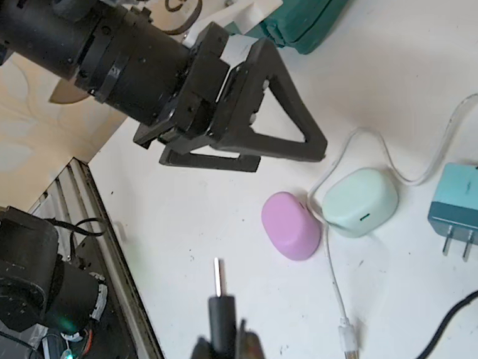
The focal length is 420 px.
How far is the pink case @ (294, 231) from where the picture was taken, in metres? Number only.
0.354

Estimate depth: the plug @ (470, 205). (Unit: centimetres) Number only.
27.5

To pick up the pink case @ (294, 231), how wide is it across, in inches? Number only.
1.5

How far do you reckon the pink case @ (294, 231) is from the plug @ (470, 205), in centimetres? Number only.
13.2

